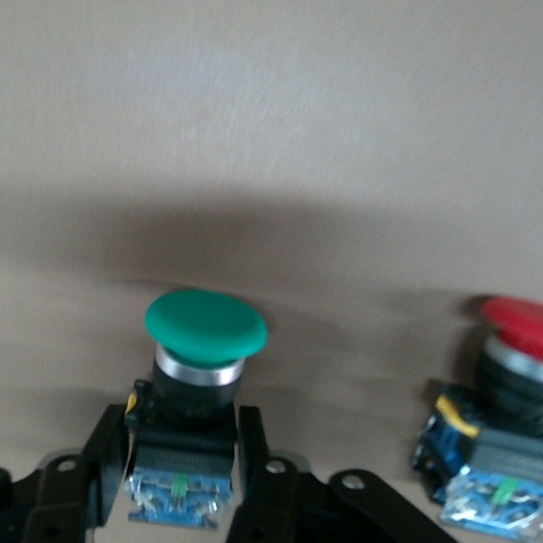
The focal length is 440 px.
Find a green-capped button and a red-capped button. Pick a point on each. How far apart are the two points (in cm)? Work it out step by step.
Green-capped button: pixel (205, 324), depth ≈ 13.5 cm
Red-capped button: pixel (516, 373), depth ≈ 14.0 cm
Gap in the image plane ≈ 10.2 cm
Depth gap = 14.0 - 13.5 = 0.5 cm
Distance = √(gap in the image plane² + depth gap²) = √(10.2² + 0.5²) = 10.2 cm
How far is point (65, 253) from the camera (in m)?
0.164
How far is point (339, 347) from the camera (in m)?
0.166
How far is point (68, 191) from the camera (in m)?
0.158
